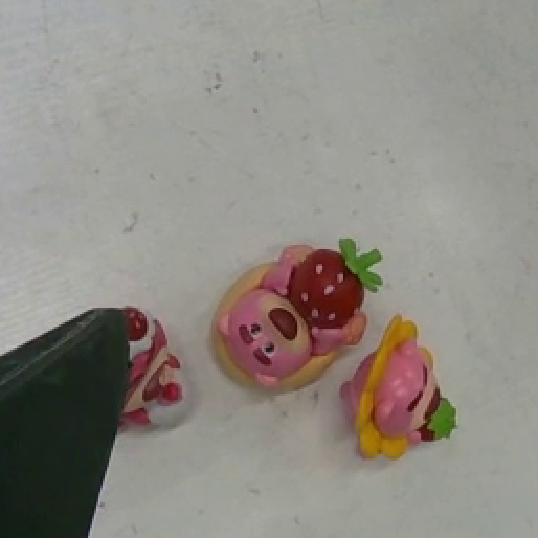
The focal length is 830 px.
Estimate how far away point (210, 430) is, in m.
0.340
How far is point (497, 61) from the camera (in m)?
0.446
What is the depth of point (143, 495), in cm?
32.3
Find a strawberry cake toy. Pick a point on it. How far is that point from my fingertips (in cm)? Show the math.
Where the fingertips would meet: at (344, 334), depth ~ 14.9 cm
Strawberry cake toy: at (285, 319), depth ~ 32.5 cm
Ahead = object depth - fingertip depth = 32.5 - 14.9 = 17.6 cm
Right of the fingertips ~ -2.9 cm
Down from the fingertips ~ 1.4 cm
Total distance = sqrt(ahead**2 + right**2 + down**2) = sqrt(17.6**2 + (-2.9)**2 + 1.4**2) = 17.9 cm
